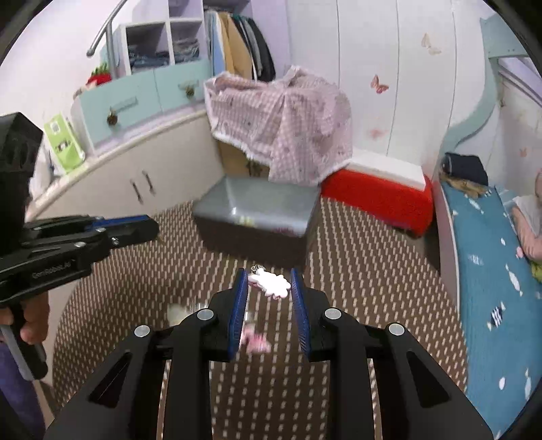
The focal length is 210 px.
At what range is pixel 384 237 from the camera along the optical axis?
0.275m

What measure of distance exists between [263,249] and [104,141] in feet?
2.854

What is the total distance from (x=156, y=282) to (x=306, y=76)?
142.6cm

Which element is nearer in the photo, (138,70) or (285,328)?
(285,328)

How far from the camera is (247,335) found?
0.190 metres

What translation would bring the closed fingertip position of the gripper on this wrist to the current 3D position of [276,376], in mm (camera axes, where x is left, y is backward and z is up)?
(-8, -28, -102)

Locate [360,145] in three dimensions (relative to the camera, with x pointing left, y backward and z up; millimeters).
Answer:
(-684, -1338, 587)

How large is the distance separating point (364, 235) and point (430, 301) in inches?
5.41

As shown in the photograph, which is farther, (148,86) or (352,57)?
(352,57)

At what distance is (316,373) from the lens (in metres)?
0.155

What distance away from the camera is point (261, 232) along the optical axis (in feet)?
0.722

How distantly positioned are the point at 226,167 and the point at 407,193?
1.071m

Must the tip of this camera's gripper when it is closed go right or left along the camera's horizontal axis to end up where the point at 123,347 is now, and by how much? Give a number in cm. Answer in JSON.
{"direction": "left", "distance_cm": 5.1}

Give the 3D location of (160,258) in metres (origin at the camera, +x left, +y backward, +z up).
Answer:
(0.157, -0.282, -0.049)

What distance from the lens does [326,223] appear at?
0.308 metres

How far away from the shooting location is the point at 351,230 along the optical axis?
0.957 ft

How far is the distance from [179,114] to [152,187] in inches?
16.35

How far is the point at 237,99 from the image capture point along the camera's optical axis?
0.818 metres

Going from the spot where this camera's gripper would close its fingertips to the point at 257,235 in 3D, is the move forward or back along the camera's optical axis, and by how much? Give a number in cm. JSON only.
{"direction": "forward", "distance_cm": 9.6}

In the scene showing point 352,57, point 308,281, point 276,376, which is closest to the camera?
point 276,376

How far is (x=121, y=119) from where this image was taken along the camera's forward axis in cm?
65.5

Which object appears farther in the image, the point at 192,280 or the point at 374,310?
the point at 192,280

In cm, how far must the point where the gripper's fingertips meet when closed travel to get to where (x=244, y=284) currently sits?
3.2

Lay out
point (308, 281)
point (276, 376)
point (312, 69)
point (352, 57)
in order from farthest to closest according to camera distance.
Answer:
point (312, 69) > point (352, 57) > point (308, 281) > point (276, 376)

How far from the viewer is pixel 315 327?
0.234ft

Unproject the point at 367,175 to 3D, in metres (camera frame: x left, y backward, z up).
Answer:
(-0.610, -1.132, 0.299)

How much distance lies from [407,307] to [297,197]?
0.189 meters
